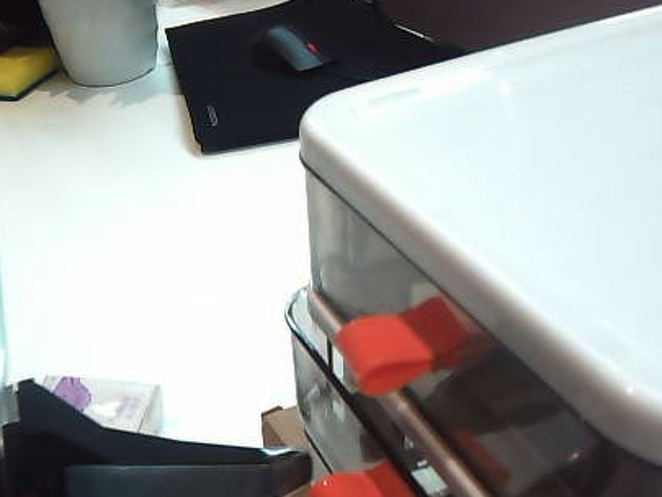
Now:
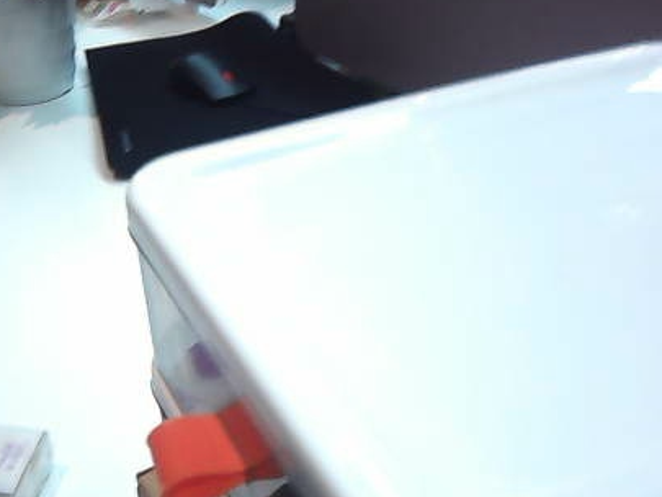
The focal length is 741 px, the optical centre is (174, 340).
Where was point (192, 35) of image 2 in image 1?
[271, 9]
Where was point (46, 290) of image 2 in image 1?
[145, 258]
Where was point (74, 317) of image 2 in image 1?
[173, 283]
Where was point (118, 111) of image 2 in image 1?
[203, 87]
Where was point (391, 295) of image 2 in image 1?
[571, 195]
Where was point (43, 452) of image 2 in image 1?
[156, 404]
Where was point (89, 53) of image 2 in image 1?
[169, 31]
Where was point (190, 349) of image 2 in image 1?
[366, 262]
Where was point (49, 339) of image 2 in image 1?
[152, 303]
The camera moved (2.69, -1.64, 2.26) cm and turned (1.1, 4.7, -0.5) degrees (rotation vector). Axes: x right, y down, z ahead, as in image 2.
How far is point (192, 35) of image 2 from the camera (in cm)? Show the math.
In image 1: (271, 9)
Lens distortion: small
With the camera's turn undone = (271, 9) rotated by (-1.1, -4.7, 0.5) degrees = (212, 29)
Shift in x = 212 - 192 = 20 px
Pixels from centre = 212 - 174 = 38 px
Depth = (focal length * move right - pixels from centre * move ahead) / shift = (741 * 2.69 - 38 * 2.26) / 20 = (1993.29 - 85.88) / 20 = 1907.41 / 20 = 95.4 cm
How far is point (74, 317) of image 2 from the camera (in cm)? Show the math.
In image 1: (173, 283)
Lens distortion: small
With the camera's turn undone = (173, 283) rotated by (-1.1, -4.7, 0.5) degrees = (113, 297)
Shift in x = 113 - 74 = 39 px
Pixels from centre = 113 - 174 = -61 px
Depth = (focal length * move right - pixels from centre * move ahead) / shift = (741 * 2.69 - (-61) * 2.26) / 39 = (1993.29 - (-137.86)) / 39 = 2131.15 / 39 = 54.6 cm
